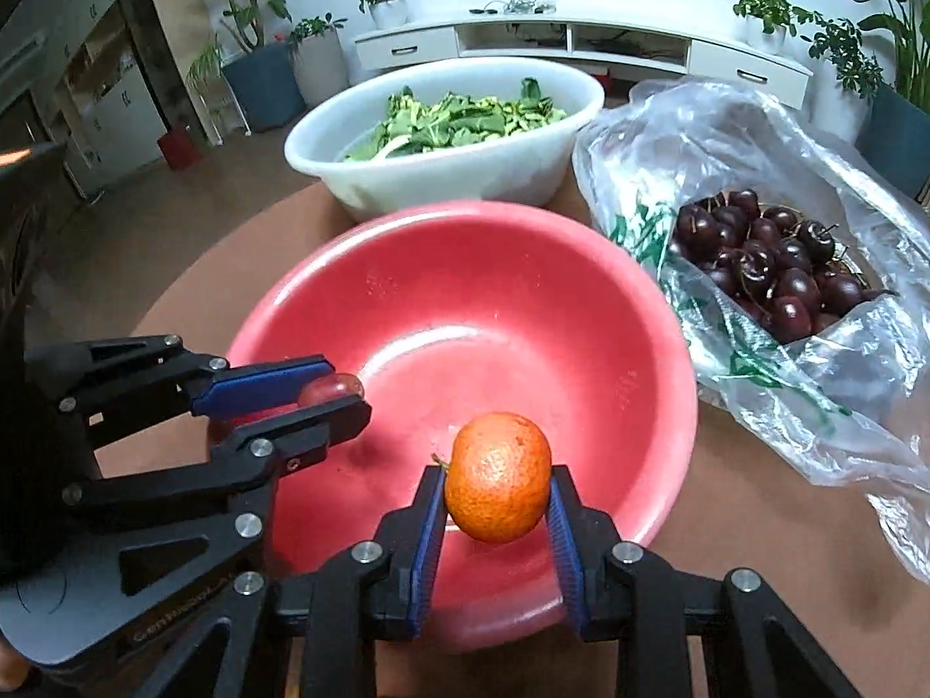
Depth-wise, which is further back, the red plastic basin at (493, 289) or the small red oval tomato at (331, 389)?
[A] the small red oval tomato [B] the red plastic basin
[B]
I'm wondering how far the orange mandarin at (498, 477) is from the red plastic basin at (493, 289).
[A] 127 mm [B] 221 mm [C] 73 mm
[A]
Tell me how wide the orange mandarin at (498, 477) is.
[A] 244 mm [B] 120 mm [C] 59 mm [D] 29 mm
[D]
